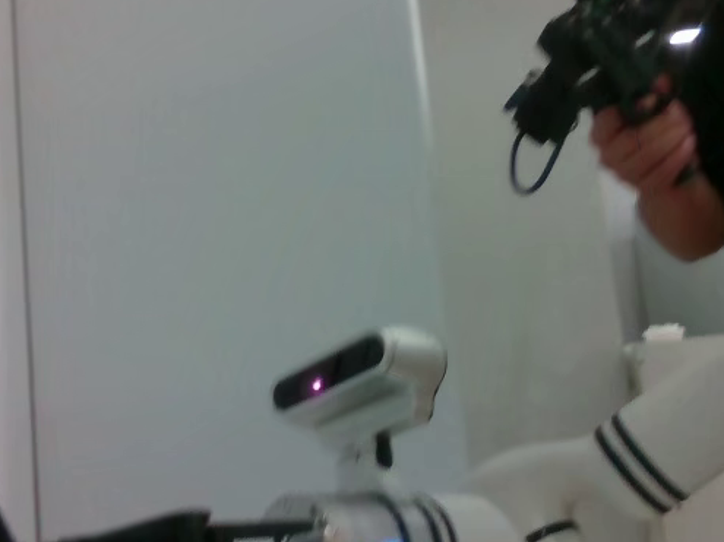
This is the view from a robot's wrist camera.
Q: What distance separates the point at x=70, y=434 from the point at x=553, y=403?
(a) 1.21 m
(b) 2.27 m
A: a
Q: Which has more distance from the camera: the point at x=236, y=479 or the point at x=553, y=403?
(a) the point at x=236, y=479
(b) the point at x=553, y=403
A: b
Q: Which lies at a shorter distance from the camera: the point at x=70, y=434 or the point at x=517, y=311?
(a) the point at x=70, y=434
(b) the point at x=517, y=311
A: a
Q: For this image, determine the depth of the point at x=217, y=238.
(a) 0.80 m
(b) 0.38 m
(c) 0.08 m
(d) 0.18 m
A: a
